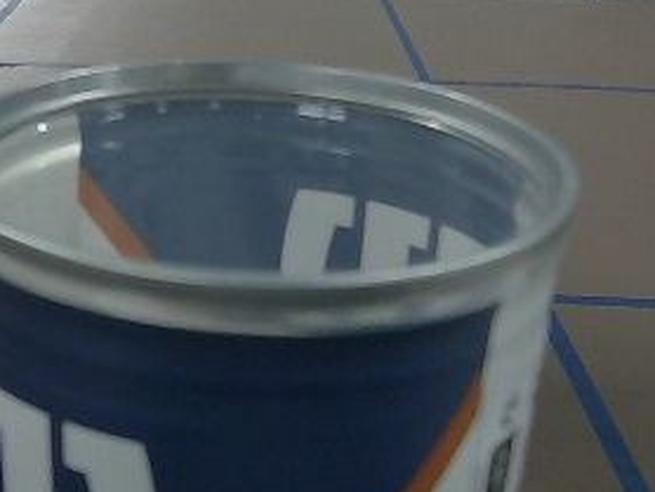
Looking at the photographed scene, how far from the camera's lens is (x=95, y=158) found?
0.485 ft

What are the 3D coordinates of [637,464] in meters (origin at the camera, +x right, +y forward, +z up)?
(0.125, 0.458, -0.089)

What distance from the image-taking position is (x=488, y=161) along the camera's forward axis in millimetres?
129

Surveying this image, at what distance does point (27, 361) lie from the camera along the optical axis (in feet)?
0.352

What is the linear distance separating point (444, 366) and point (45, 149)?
0.065 metres

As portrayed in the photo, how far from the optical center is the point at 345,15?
3.833 ft

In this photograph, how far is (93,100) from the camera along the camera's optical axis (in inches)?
5.72

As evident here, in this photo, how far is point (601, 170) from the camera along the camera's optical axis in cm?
78.0

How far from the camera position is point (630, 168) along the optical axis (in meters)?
0.790

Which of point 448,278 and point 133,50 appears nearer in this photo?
point 448,278

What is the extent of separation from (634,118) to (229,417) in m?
0.842

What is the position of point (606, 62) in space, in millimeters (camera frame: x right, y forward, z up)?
(259, 1055, 172)

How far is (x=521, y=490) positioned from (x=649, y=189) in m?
0.374

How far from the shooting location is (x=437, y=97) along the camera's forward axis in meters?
0.226

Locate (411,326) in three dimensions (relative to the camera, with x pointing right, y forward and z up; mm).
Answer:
(8, 103, -7)

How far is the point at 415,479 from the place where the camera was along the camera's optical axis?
111 mm

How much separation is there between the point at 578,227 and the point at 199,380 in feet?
1.987

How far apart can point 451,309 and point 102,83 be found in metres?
0.062

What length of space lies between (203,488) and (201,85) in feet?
0.200
